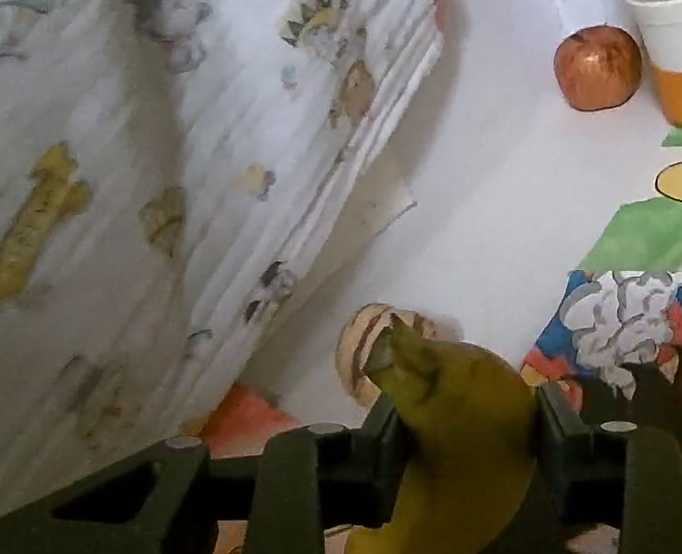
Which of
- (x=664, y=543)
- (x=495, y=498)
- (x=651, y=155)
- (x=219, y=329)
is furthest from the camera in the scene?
(x=651, y=155)

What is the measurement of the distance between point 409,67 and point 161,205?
0.172m

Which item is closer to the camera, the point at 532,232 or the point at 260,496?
the point at 260,496

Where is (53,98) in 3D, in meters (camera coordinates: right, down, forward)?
(-0.122, -0.070, 0.244)

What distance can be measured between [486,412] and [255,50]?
0.241 meters

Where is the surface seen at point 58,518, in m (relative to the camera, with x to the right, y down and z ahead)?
(-0.037, 0.030, 0.073)

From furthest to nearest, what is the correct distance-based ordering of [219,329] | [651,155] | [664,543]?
1. [651,155]
2. [219,329]
3. [664,543]

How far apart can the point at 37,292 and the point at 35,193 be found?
4.0 centimetres

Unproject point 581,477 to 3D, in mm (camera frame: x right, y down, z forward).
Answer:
(36, 32, 93)

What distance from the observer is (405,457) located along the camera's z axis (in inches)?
4.71

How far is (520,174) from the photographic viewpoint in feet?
1.400

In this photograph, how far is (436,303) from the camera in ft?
1.177

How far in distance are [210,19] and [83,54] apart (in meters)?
0.076

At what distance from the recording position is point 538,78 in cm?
47.5

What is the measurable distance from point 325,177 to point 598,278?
149mm

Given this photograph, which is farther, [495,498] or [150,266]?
[150,266]

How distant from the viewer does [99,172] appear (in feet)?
0.859

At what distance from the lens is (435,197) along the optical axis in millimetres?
423

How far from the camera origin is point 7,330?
0.244 m

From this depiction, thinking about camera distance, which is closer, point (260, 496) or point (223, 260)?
point (260, 496)

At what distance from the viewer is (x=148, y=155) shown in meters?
0.280

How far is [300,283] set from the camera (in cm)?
36.5

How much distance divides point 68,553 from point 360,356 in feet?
0.735
